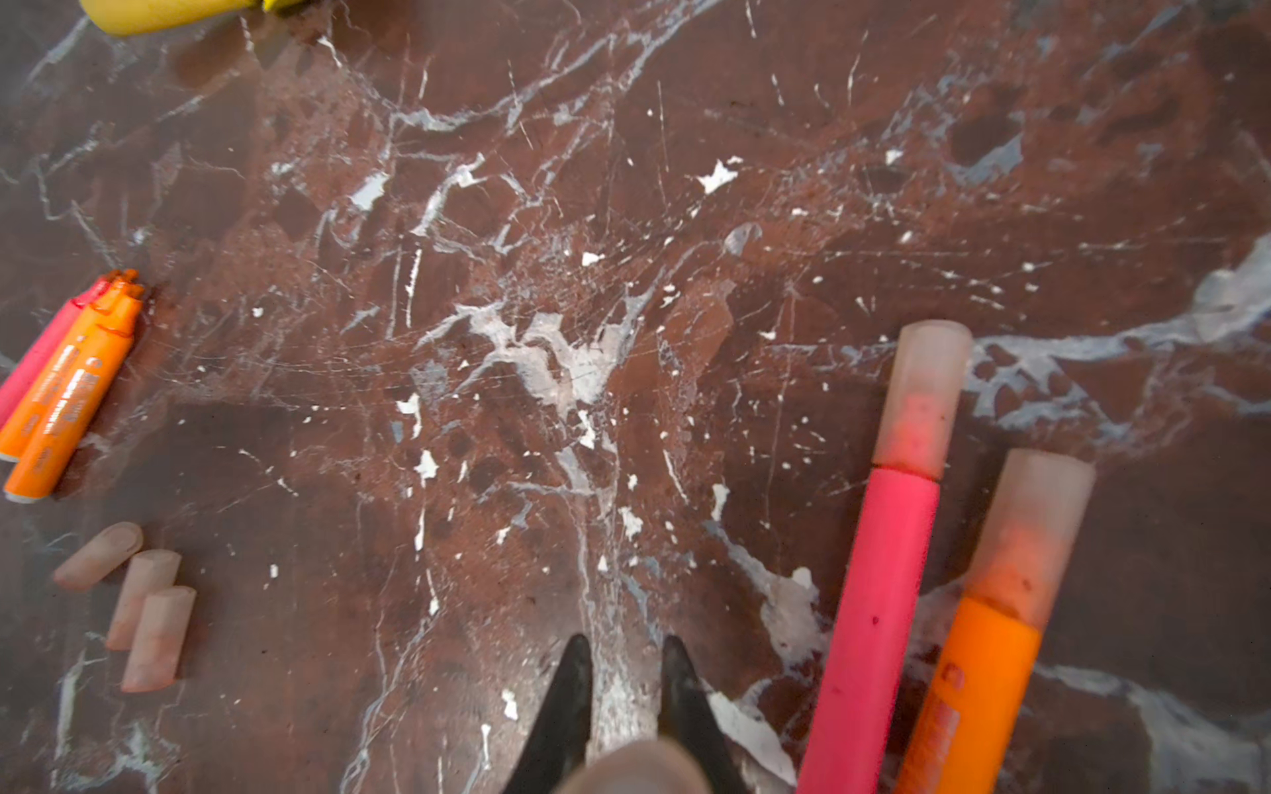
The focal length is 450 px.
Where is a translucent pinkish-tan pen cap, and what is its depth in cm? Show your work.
Location: (1043, 486)
Opposite edges: (1003, 611), (1055, 454)
Size in pixels = √((1055 - 1003)² + (611 - 454)²) = 165 px
True size ≈ 3.5 cm
Distance from the camera = focal length · true size / size in pixels = 450 · 3.5 / 165 = 9.5 cm
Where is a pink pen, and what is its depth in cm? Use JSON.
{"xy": [933, 351], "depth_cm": 11.1}
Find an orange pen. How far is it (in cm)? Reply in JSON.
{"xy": [103, 345], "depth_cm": 23.5}
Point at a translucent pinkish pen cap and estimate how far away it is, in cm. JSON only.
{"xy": [116, 541], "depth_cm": 20.8}
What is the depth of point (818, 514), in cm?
12.4
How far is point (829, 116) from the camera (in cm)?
14.2
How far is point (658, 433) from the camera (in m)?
0.143
